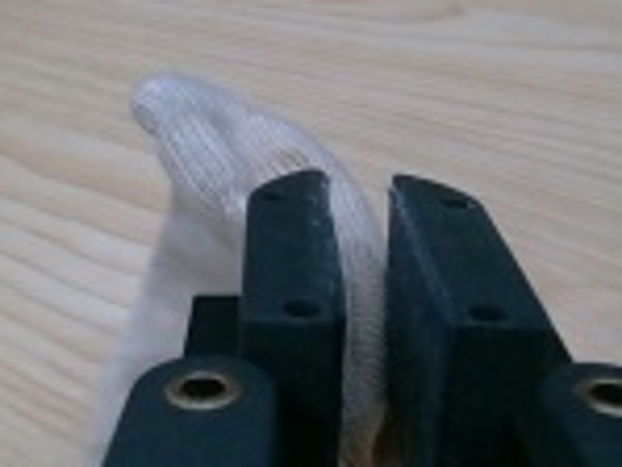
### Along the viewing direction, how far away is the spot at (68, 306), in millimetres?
about 220 millimetres

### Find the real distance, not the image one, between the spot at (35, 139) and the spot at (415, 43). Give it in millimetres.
about 119 millimetres

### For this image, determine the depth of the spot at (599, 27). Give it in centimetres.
about 27.2 centimetres

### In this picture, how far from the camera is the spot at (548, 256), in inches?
about 8.3 inches

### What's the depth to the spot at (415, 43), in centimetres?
about 27.8 centimetres

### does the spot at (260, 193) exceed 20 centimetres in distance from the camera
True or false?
false

